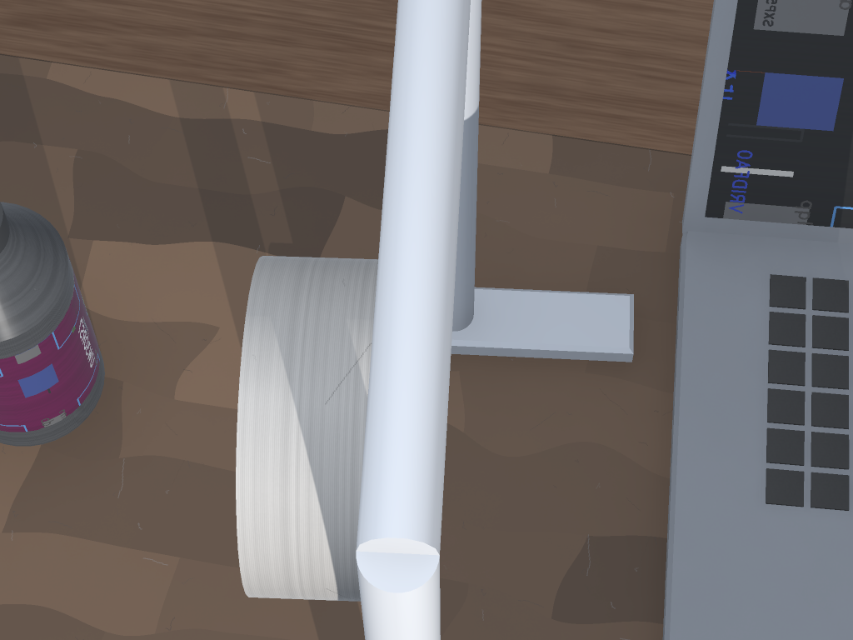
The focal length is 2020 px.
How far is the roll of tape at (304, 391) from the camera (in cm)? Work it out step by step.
Physical size ≈ 9.4 cm
Edges: (294, 598), (311, 258)
Size in the image = √((311 - 294)² + (598 - 258)²) = 340 px
Distance from the camera = focal length × physical size / size in the image = 2020 × 9.4 / 340 = 55.8 cm
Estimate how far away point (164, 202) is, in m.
0.939
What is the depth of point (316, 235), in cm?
93.0
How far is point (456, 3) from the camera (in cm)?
48.5
